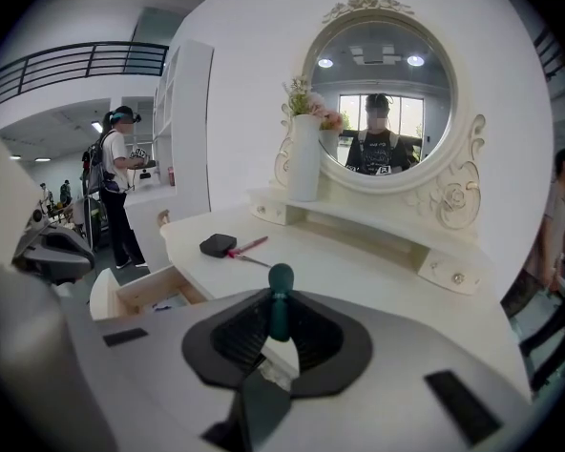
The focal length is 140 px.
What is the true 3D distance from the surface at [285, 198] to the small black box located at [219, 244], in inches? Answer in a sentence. Between the surface at [285, 198] and the small black box located at [219, 244], the distance is 9.3 inches.
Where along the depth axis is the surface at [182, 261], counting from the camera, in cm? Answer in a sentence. Looking through the camera, the surface at [182, 261] is about 27.0 centimetres away.
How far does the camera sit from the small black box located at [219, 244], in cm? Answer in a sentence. The small black box located at [219, 244] lies at roughly 30.4 centimetres from the camera.
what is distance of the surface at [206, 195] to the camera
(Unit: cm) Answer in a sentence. From the viewpoint of this photo, the surface at [206, 195] is 105.7 centimetres away.
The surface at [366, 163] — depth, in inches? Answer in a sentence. In camera coordinates, the surface at [366, 163] has a depth of 14.4 inches.
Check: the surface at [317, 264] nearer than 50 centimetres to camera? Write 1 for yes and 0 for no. 1
